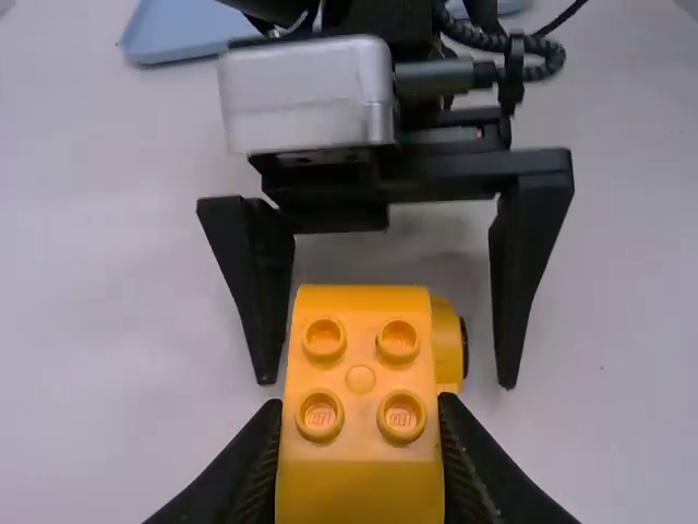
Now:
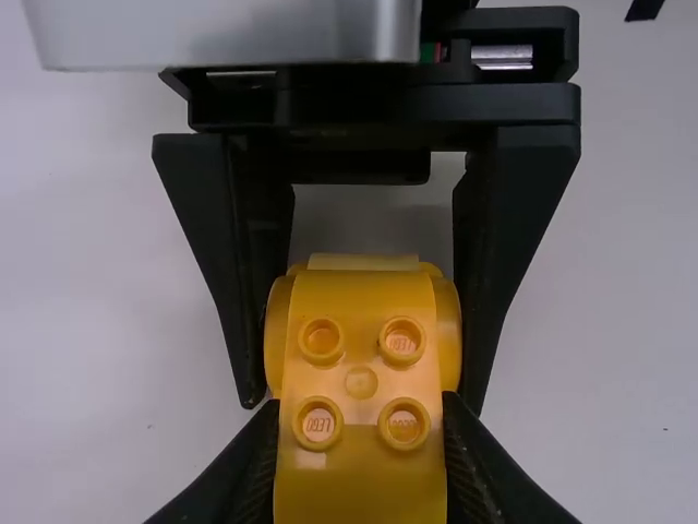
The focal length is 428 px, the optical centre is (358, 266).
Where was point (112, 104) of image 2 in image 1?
[187, 192]
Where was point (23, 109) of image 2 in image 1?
[125, 203]
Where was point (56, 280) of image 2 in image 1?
[162, 314]
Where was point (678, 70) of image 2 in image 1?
[596, 128]
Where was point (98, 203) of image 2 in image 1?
[185, 261]
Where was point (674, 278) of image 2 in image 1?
[604, 272]
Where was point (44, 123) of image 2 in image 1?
[140, 211]
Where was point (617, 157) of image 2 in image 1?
hidden
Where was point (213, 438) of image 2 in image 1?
hidden
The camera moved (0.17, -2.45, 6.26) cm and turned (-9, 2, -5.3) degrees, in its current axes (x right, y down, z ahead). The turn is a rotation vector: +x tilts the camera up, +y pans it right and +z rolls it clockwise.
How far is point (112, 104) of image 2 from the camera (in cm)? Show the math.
Same point in image 1: (187, 192)
Lens distortion: small
Corrected for the turn = (187, 192) rotated by (9, -2, 5.3) degrees = (173, 101)
Parallax in x = 173 - 112 = 61 px
Pixels from centre = 173 - 358 = -185 px
Depth = (focal length * move right - pixels from centre * move ahead) / parallax = (428 * 0.17 - (-185) * 6.26) / 61 = (72.76 - (-1158.1)) / 61 = 1230.86 / 61 = 20.2 cm
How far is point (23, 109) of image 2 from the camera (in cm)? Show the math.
Same point in image 1: (125, 203)
Lens distortion: small
Corrected for the turn = (125, 203) rotated by (9, -2, 5.3) degrees = (106, 106)
Parallax in x = 106 - 23 = 83 px
Pixels from centre = 106 - 358 = -252 px
Depth = (focal length * move right - pixels from centre * move ahead) / parallax = (428 * 0.17 - (-252) * 6.26) / 83 = (72.76 - (-1577.52)) / 83 = 1650.28 / 83 = 19.9 cm
